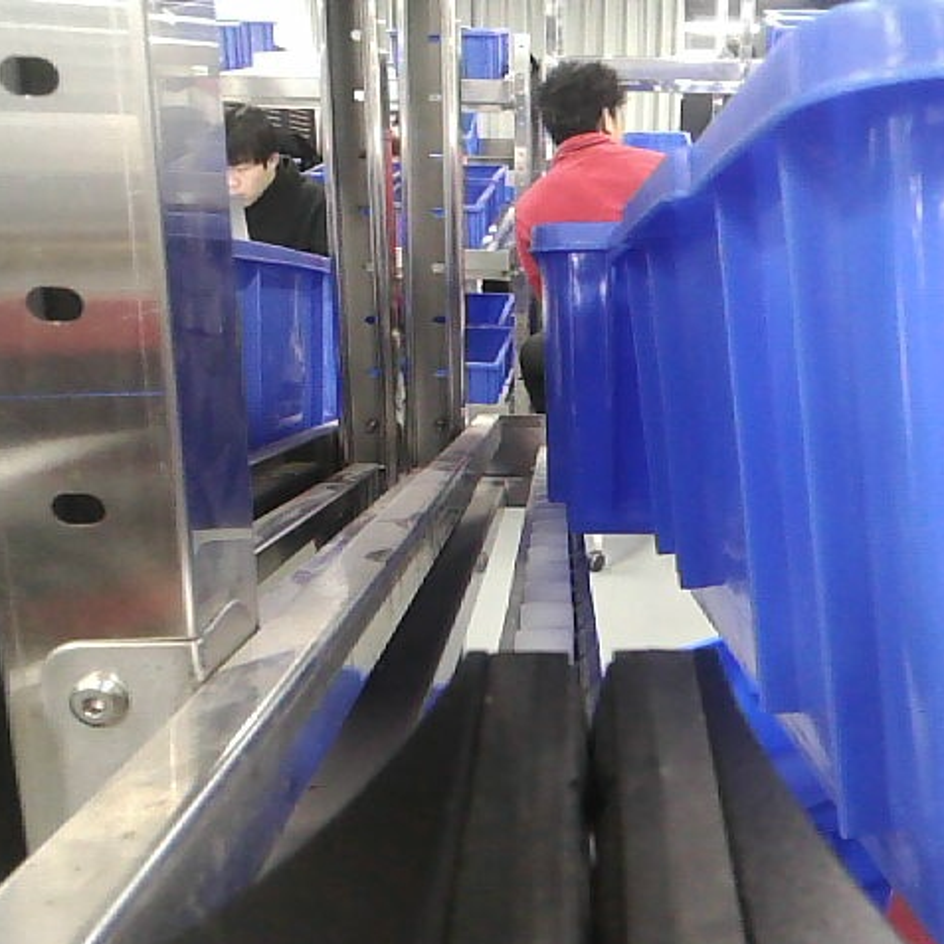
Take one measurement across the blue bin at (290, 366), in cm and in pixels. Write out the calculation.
Actual span ~ 16.2 cm
Opposite edges: (282, 248), (296, 432)
Apparent span = sqrt((296 - 282)**2 + (432 - 248)**2) = 185 px
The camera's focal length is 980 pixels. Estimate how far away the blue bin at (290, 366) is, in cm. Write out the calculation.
Distance = focal length * actual span / apparent span = 980 * 16.2 / 185 = 85.8 cm
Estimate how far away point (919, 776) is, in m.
0.192
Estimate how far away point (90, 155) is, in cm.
22.0
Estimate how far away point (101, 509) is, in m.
0.244
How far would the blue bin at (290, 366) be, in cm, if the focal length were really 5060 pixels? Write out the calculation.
Distance = focal length * actual span / apparent span = 5060 * 16.2 / 185 = 443.1 cm
